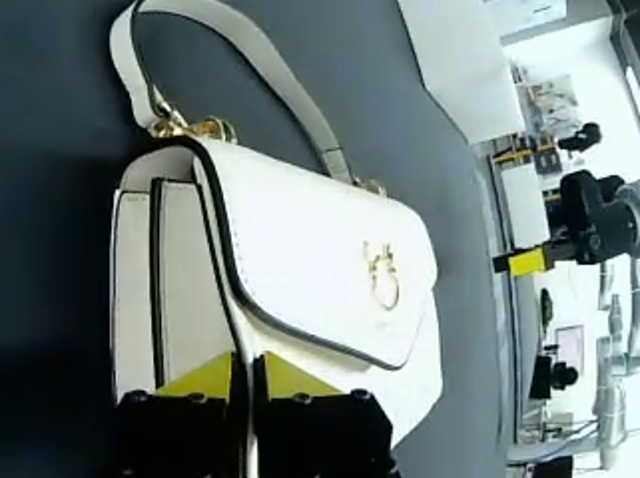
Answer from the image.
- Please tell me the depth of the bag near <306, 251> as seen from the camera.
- 14.6cm
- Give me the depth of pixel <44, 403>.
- 11.0cm
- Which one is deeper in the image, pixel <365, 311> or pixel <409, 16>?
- pixel <409, 16>
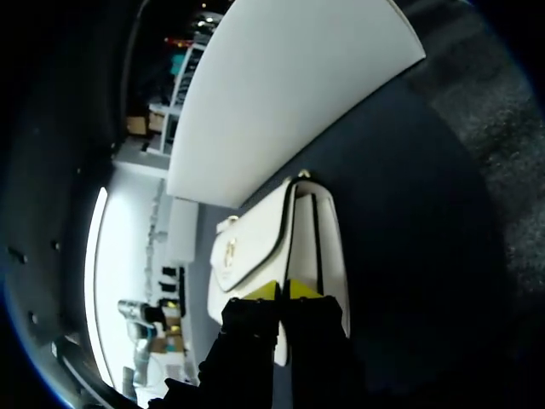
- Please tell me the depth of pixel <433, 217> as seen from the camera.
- 8.2cm
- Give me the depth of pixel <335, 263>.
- 12.7cm
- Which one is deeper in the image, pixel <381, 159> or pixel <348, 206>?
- pixel <348, 206>
